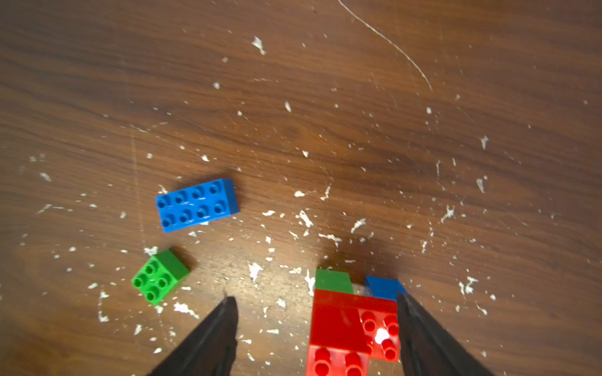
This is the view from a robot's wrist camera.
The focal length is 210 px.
Sliding a ruler held flat across the picture from its bottom edge upward, which of the long blue lego brick near 203,202 or the green leg brick near 164,270 does the ruler reach first?
the green leg brick

If only the left half of the picture were blacked out, would the green leg brick near 164,270 be mostly blacked out too?
yes

